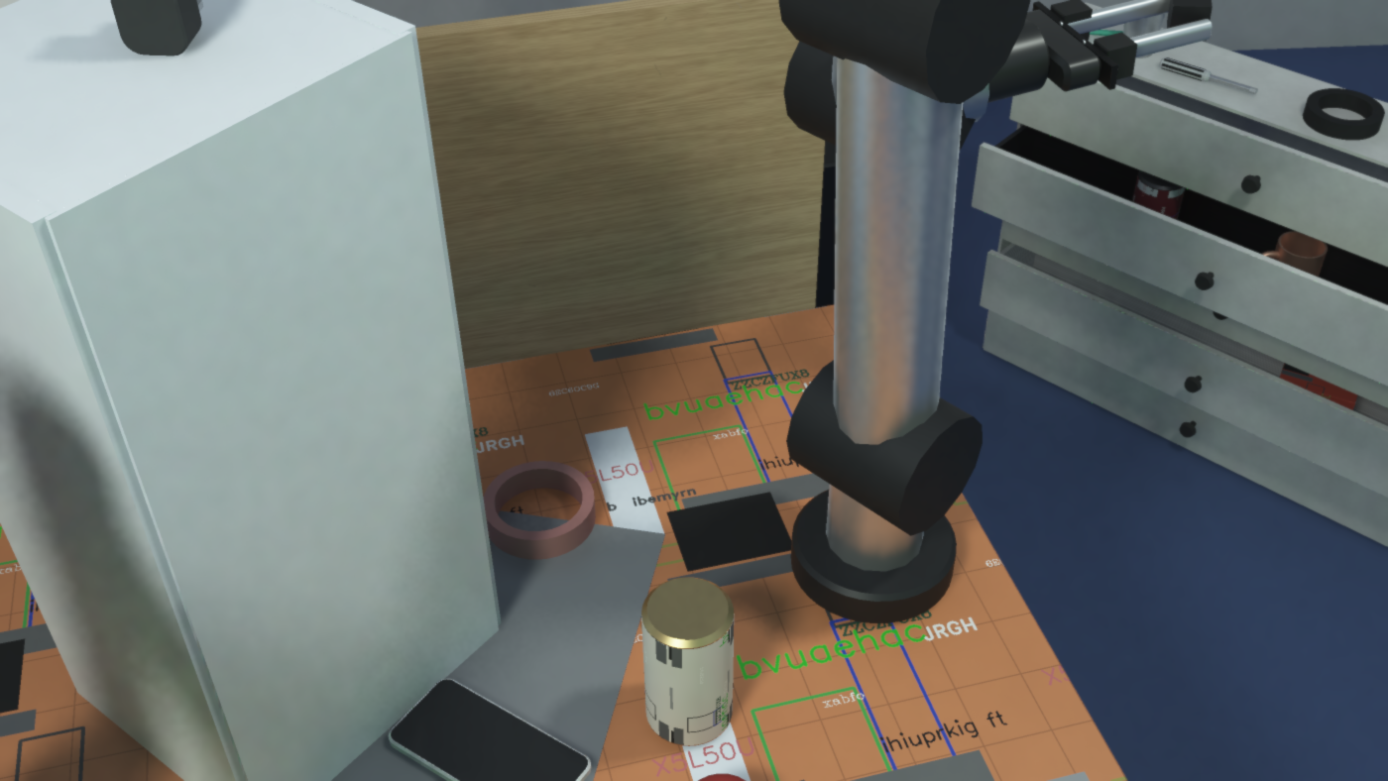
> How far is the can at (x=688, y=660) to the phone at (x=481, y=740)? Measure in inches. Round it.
7
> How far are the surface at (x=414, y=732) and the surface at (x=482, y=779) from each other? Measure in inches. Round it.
3
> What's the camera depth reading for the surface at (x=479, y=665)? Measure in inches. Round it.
46
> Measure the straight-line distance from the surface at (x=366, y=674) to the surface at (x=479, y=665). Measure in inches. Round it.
5
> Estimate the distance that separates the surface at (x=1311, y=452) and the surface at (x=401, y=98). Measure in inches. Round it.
74
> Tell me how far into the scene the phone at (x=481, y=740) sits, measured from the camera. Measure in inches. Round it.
43
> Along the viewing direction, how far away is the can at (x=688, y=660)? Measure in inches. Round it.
40
